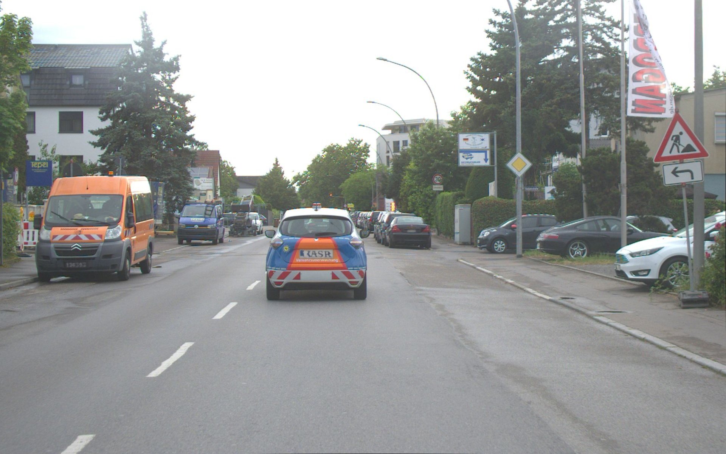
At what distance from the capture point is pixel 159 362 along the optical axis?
1331 centimetres

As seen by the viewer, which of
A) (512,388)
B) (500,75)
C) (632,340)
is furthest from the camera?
(500,75)

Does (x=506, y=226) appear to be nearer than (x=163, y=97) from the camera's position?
Yes

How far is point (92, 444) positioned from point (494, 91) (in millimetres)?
52184

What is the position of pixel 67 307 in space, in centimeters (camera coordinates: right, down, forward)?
(-478, 137, 2109)

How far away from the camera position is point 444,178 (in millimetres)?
72406

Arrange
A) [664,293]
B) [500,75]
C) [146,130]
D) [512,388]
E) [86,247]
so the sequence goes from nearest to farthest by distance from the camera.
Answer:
[512,388] → [664,293] → [86,247] → [500,75] → [146,130]

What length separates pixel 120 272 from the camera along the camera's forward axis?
29.6 metres

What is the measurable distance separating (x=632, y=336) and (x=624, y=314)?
275 centimetres

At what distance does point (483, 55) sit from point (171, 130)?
20918 mm

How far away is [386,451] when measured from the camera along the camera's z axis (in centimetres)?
827

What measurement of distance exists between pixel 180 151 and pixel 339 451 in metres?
65.5

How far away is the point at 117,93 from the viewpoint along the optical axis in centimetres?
7320

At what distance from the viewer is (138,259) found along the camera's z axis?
2977 cm

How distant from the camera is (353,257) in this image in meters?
23.3

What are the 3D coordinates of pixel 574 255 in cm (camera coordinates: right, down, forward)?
(594, 93, 3602)

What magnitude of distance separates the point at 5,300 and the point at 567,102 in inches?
1311

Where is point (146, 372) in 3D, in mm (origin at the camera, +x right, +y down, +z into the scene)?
(-2032, 1416, 12282)

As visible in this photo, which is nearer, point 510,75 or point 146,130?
point 510,75

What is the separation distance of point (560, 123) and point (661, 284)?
30.0 meters

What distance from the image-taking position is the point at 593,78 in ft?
174

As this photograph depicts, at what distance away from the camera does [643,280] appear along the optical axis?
25.3m
